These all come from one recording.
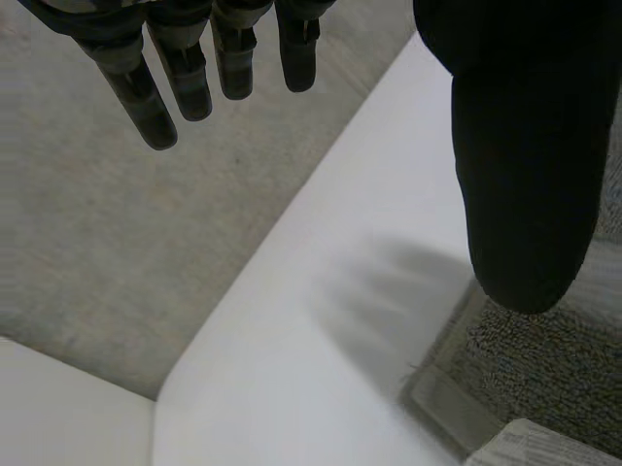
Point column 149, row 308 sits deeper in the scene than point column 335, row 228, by 14.3 cm.
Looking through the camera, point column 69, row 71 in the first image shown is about 45.7 cm away.
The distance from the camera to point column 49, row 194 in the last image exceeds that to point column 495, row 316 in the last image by 28.2 cm.
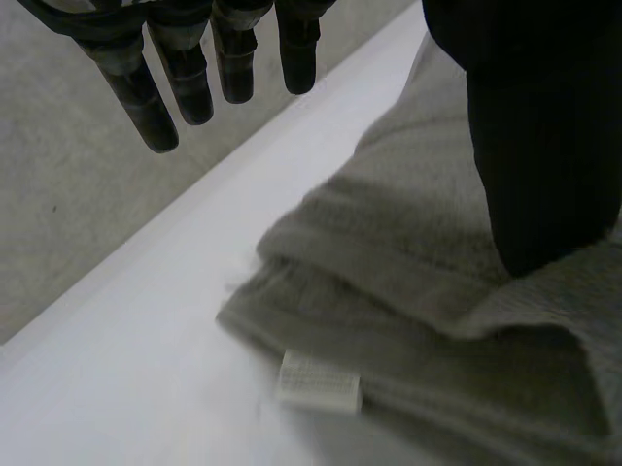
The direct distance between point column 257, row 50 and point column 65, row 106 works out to 31.2 cm.
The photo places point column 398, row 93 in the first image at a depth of 48.9 cm.
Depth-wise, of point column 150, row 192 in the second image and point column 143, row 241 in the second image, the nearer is point column 143, row 241 in the second image.
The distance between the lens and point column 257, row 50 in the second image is 65.4 cm.
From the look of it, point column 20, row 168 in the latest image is 52.0 cm from the camera.
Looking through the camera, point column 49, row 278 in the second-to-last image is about 49.5 cm away.
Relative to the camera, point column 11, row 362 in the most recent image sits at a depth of 43.7 cm.
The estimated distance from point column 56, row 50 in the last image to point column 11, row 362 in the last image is 40.9 cm.
